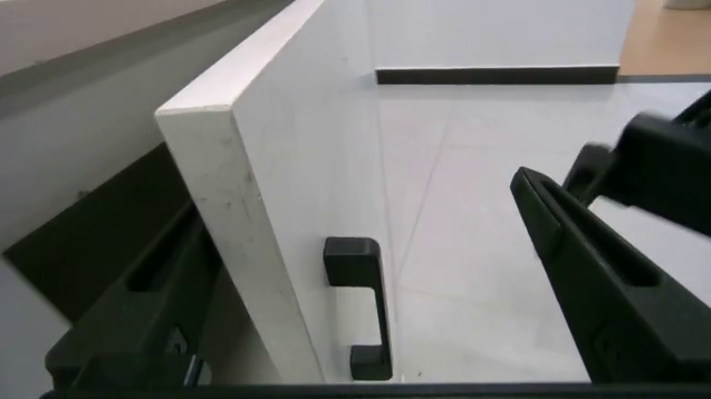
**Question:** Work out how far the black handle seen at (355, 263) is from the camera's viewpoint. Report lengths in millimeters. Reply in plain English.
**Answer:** The distance between the lens and the black handle seen at (355, 263) is 135 millimeters.

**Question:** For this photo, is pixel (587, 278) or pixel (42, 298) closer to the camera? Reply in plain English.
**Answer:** The nearer to the camera, of pixel (587, 278) and pixel (42, 298), is pixel (587, 278).

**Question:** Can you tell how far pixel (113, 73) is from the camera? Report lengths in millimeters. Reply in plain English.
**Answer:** The depth at pixel (113, 73) is 175 millimeters.

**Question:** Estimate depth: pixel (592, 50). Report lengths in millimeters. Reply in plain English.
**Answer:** From the viewpoint of this photo, pixel (592, 50) is 1352 millimeters away.

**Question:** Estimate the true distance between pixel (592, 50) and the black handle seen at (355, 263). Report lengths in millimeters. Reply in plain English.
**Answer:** The distance separating pixel (592, 50) and the black handle seen at (355, 263) is roughly 1607 millimeters.

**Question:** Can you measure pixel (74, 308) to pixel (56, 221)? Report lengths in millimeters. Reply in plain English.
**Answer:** The direct distance between pixel (74, 308) and pixel (56, 221) works out to 41 millimeters.

